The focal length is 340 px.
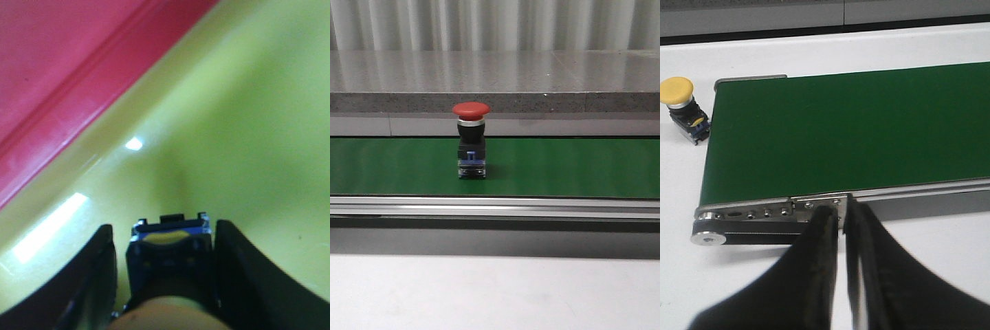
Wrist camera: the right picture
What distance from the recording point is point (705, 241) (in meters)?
0.29

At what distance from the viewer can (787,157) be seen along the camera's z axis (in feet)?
1.05

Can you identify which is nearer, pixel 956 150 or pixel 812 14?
pixel 956 150

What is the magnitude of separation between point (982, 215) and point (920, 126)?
11.6 centimetres

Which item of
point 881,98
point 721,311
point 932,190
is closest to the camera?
point 721,311

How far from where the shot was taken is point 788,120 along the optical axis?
1.131 feet

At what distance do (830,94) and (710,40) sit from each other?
26.9 centimetres

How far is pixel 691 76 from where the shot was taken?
48.3cm

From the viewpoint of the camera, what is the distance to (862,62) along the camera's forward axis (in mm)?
489

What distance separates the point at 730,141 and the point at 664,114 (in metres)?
0.17

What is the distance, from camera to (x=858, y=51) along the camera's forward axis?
503 mm

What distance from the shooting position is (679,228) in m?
0.36

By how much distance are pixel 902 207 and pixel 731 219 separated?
0.522 feet

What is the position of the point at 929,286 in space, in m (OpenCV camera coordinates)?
(0.020, 0.023, 0.065)

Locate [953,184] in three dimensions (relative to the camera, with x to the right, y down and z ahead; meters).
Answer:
(0.116, 0.018, 0.300)

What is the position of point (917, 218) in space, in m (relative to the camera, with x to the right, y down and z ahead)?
(0.097, 0.056, 0.351)

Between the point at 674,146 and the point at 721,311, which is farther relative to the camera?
the point at 674,146

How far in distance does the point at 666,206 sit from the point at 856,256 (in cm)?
32.4

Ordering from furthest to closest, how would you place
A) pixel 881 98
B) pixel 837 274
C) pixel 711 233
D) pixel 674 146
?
1. pixel 674 146
2. pixel 881 98
3. pixel 837 274
4. pixel 711 233

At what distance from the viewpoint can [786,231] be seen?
0.29 m

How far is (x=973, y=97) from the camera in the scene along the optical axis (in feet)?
1.15

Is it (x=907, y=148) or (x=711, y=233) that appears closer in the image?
(x=711, y=233)

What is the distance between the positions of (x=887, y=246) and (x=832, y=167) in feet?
0.75
